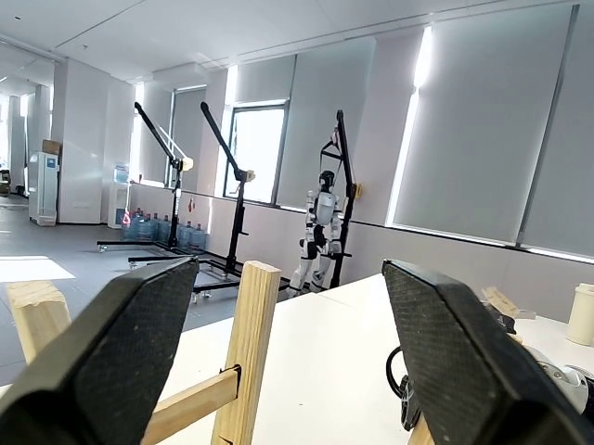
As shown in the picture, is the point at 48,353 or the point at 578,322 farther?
the point at 578,322

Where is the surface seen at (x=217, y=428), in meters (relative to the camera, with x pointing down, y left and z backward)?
(0.134, 0.057, -0.203)

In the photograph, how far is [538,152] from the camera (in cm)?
200.6

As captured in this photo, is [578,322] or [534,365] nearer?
[534,365]

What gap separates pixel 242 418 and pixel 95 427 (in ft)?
0.557

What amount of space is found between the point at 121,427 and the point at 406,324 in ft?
0.243

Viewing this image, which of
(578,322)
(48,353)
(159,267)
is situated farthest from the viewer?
(578,322)

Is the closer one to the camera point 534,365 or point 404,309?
point 534,365

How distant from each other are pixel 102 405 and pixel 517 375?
2.95 inches

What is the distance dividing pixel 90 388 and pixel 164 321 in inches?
1.11

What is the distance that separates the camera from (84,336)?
0.052m

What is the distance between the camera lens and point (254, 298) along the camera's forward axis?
193 mm

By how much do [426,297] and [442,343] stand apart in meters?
0.011

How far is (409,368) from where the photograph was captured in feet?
0.267

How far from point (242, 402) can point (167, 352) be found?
0.140 metres

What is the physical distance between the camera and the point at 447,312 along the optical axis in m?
0.063

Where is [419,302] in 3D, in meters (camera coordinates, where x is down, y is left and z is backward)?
(0.016, -0.033, -0.075)

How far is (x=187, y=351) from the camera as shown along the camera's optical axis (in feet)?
1.490

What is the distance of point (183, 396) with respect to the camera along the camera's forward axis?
169 mm

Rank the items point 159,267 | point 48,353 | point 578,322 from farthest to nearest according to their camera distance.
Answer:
point 578,322
point 159,267
point 48,353

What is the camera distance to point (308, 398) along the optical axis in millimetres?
402

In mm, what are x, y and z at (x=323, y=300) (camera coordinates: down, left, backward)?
(159, -73, -766)

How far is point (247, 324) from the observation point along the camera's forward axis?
195mm
